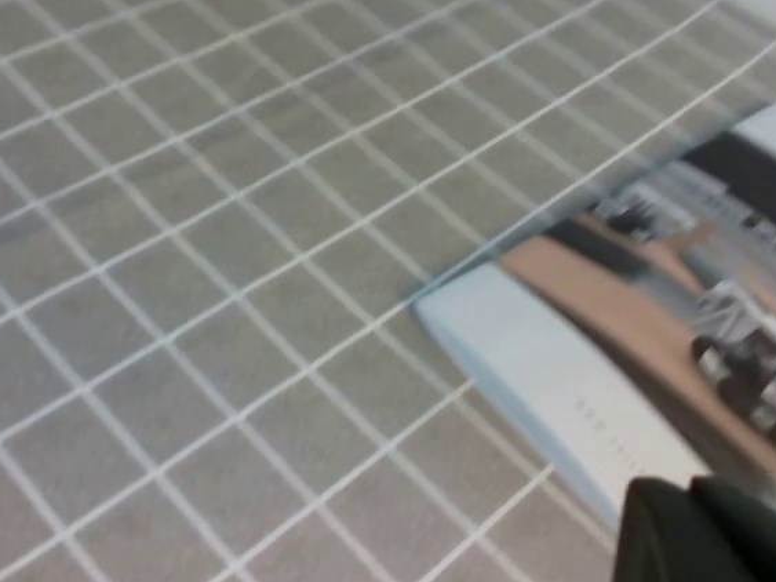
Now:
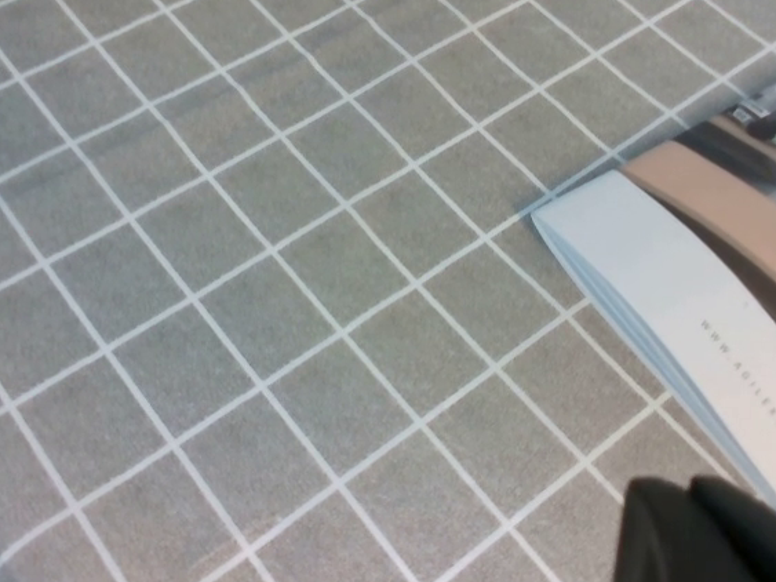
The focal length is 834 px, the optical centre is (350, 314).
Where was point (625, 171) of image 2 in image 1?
[499, 263]
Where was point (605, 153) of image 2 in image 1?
[481, 247]
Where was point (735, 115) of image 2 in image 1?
[596, 211]
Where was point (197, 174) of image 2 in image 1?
[86, 269]
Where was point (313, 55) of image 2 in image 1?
[201, 157]
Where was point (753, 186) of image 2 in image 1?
[616, 276]
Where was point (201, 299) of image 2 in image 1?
[92, 390]
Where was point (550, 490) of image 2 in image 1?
[444, 566]
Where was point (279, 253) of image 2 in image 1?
[171, 343]
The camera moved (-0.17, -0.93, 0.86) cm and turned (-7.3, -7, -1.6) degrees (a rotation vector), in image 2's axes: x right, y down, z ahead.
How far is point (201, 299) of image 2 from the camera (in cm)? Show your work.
Match in image 1: (92, 390)
Lens distortion: small
Corrected for the turn = (92, 390) rotated by (7.3, 7, 1.6) degrees = (200, 277)
Shift in y = 277 − 299 = -22 px
Pixels from centre = 277 − 314 = -37 px
Depth = (focal length × move down − pixels from centre × move ahead) / shift = (834 × (-0.93) − (-37) × 0.86) / (-22) = (-775.62 − (-31.82)) / (-22) = -743.8 / (-22) = 33.8 cm
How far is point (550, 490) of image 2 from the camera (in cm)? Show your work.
Match in image 1: (444, 566)
Lens distortion: small
Corrected for the turn = (444, 566) rotated by (7.3, 7, 1.6) degrees = (539, 461)
Shift in y = 461 − 490 = -29 px
Pixels from centre = 461 − 314 = 147 px
Depth = (focal length × move down − pixels from centre × move ahead) / shift = (834 × (-0.93) − 147 × 0.86) / (-29) = (-775.62 − 126.42) / (-29) = -902.04 / (-29) = 31.1 cm
